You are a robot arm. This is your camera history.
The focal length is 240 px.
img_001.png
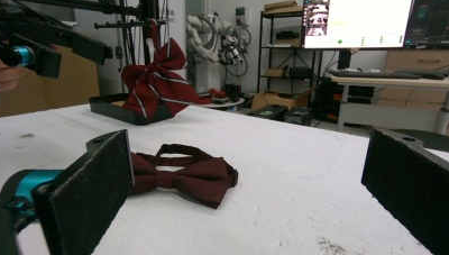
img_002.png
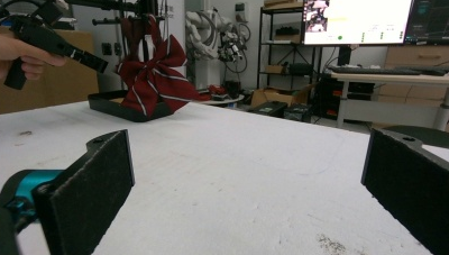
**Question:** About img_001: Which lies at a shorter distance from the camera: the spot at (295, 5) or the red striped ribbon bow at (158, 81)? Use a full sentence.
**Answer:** Comparing the spot at (295, 5) and the red striped ribbon bow at (158, 81), the smaller distance from the camera belongs to the red striped ribbon bow at (158, 81).

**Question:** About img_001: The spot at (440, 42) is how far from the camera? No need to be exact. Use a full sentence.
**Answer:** Along the camera's viewing axis, the spot at (440, 42) is 1.44 metres out.

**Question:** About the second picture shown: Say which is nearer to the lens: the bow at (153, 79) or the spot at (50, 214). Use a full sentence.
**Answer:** Looking at the bow at (153, 79) and the spot at (50, 214), what sits nearer the lens is the spot at (50, 214).

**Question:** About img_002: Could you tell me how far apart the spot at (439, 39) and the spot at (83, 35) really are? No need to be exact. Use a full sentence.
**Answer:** The segment joining the spot at (439, 39) and the spot at (83, 35) has a length of 2.31 metres.

